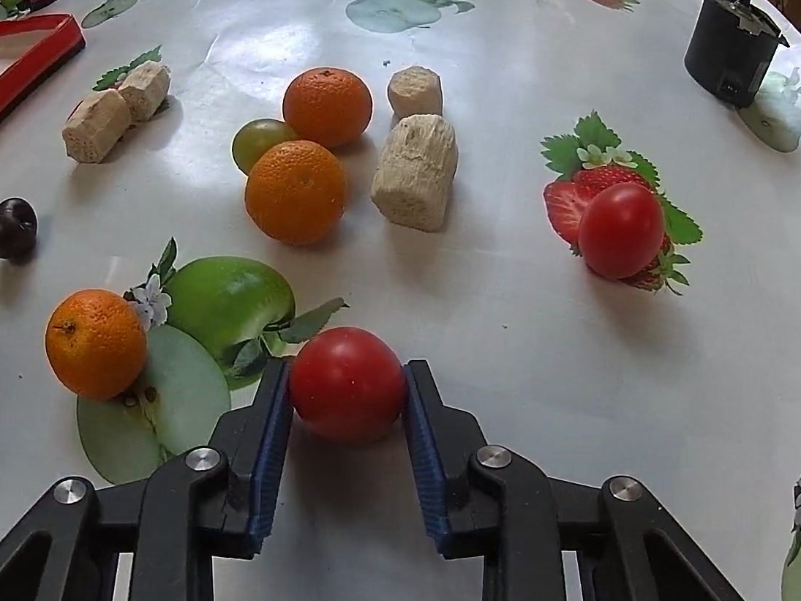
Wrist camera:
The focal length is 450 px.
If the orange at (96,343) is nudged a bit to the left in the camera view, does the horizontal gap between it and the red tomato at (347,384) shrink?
no

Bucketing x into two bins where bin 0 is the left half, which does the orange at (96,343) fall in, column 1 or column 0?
column 0

